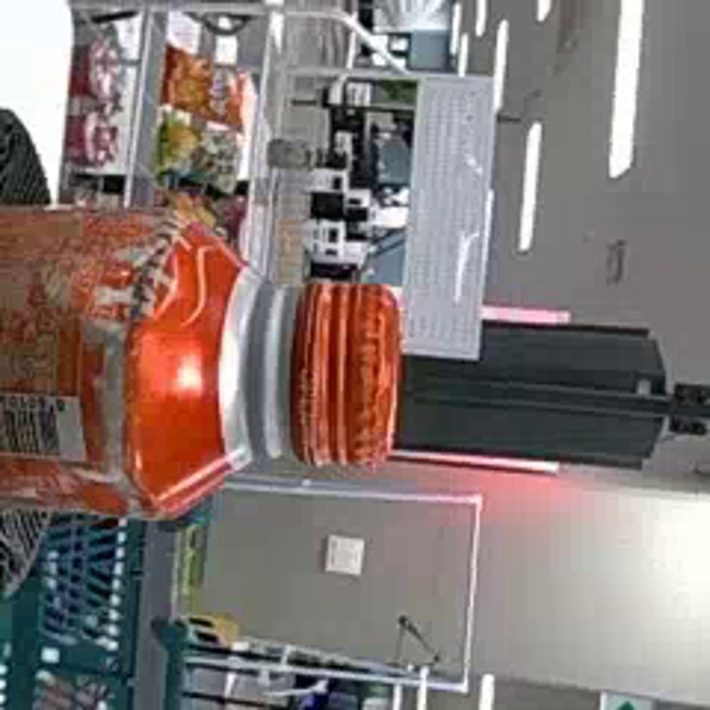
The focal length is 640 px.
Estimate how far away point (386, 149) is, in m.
8.370
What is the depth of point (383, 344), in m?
0.132
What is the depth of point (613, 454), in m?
1.528
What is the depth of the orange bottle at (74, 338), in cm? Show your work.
Actual size ≈ 6.2 cm
Edge pixels: (70, 508), (77, 212)
Size in the image = √((77 − 70)² + (508 − 212)²) = 296 px
Distance from the camera = focal length × actual size ÷ size in the image = 640 × 6.2 ÷ 296 = 13.4 cm
